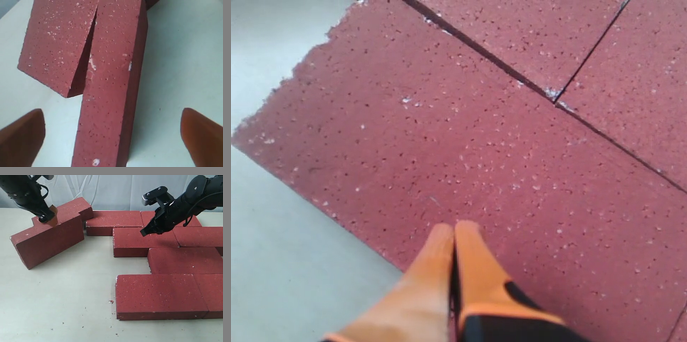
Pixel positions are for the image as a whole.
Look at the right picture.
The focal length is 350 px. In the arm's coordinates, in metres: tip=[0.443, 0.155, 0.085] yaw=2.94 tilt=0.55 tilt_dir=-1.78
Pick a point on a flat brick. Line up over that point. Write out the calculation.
Flat brick: pixel (445, 142)
Going straight down, the gripper lands at: (454, 240)
Gap right in the image ~ -0.005 m
Gap up in the image ~ 0.051 m
Image right, in the arm's axes = (cos(yaw), sin(yaw)) = (cos(2.94), sin(2.94)) = (-0.980, 0.200)
Image up, in the arm's axes = (-sin(yaw), cos(yaw)) = (-0.200, -0.980)
Move = gap right * image right + gap up * image up = -0.005 * (-0.980, 0.200) + 0.051 * (-0.200, -0.980) = (-0.005, -0.051) m
Goal = tip + move = (0.443, 0.155) + (-0.005, -0.051) = (0.438, 0.104) m
Length of the move = sqrt((-0.005)**2 + (-0.051)**2) = 0.051 m
Lined up to begin with (within 0.02 m)? 0.051 >= 0.02, so no
